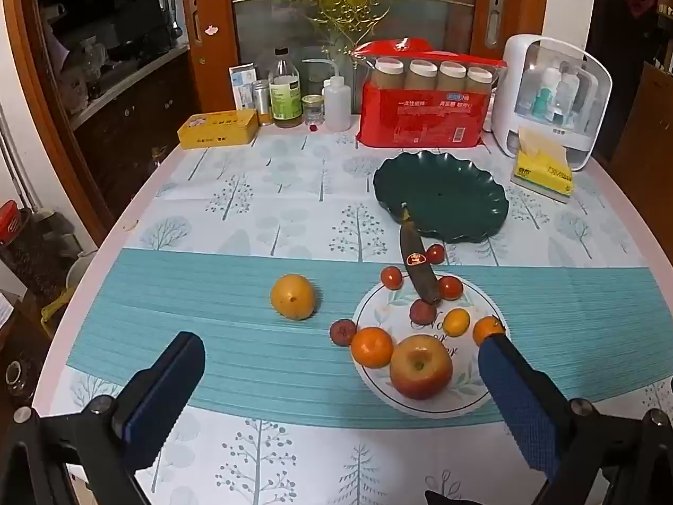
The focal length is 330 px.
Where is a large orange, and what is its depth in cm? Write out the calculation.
Location: (370, 344)
Opposite edges: (371, 326), (371, 367)
Apparent span = 367 - 326 = 41 px
Real span ~ 4.4 cm
Distance from the camera = focal length * real span / apparent span = 330 * 4.4 / 41 = 35.4 cm
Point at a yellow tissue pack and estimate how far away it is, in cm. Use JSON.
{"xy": [541, 169], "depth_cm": 54.4}
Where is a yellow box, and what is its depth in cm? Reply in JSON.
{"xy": [223, 128], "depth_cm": 67.2}
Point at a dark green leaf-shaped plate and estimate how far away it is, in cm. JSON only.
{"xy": [456, 203], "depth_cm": 53.7}
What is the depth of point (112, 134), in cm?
123.0
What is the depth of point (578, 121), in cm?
56.0
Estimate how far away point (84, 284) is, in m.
0.42
